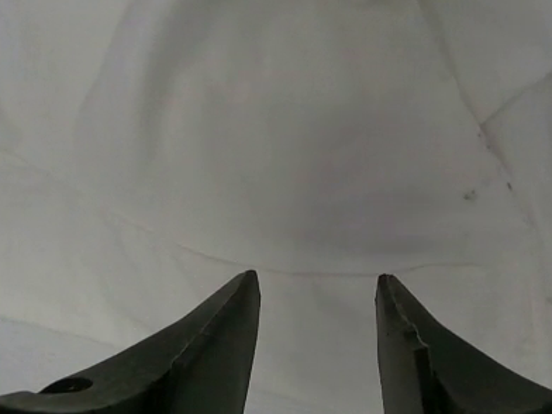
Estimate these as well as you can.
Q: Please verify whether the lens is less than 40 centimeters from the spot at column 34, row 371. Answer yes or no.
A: yes
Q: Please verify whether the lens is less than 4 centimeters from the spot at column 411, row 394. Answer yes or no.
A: no
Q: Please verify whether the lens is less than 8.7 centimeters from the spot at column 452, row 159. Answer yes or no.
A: no
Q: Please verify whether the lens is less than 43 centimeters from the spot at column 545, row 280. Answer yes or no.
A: yes
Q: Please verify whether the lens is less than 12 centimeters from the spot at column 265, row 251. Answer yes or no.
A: no
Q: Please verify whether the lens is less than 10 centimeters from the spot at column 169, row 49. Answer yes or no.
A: no
